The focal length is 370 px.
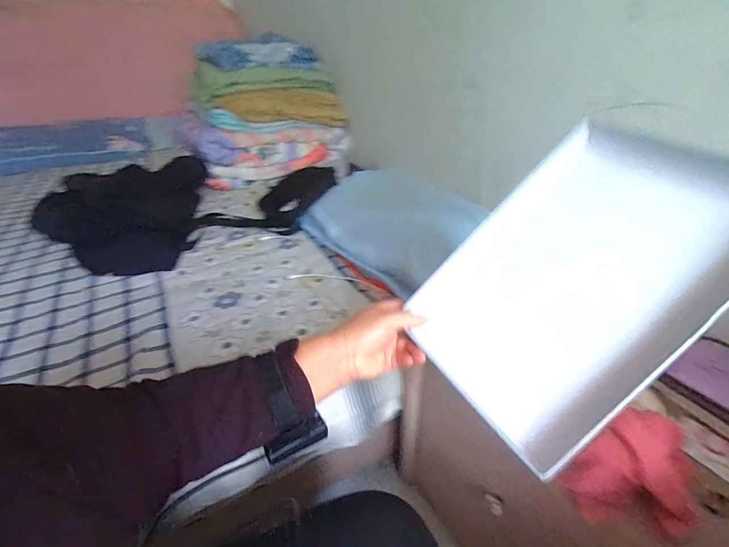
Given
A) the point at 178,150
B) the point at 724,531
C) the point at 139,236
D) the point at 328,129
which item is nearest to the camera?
the point at 724,531

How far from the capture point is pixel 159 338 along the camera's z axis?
687 mm

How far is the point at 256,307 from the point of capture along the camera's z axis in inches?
28.92

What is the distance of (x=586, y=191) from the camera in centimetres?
40.8

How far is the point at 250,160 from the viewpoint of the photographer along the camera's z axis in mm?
1238

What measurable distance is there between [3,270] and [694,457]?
1.390 meters

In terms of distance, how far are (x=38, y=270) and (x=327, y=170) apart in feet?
2.516

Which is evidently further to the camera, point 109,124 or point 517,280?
point 109,124

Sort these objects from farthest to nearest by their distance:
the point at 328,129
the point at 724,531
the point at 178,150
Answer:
the point at 178,150 → the point at 328,129 → the point at 724,531

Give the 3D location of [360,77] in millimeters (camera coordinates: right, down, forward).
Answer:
(-15, -674, 1273)

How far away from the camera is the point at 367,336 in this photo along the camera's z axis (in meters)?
0.393

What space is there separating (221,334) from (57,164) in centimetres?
149.0

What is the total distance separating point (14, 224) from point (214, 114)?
68.7cm

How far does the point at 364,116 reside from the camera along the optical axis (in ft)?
4.347

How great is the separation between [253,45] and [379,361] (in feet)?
4.149

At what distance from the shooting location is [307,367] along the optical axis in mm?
380

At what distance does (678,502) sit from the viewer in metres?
0.378

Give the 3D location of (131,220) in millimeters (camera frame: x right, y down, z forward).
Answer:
(-676, -154, 1077)

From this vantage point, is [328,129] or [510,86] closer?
[510,86]

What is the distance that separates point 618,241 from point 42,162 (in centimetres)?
205.7

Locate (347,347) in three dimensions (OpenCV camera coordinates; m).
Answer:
(-0.018, 0.077, 0.387)

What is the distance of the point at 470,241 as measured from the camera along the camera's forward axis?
1.379ft
